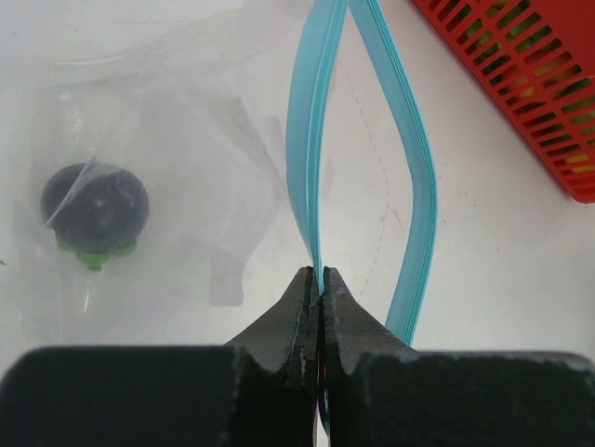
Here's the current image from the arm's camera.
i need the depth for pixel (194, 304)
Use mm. about 328 mm
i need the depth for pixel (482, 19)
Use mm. about 380 mm
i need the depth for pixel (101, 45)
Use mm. about 340 mm
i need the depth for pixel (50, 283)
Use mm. about 304 mm
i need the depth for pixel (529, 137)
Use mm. about 437 mm
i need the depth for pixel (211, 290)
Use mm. about 334 mm
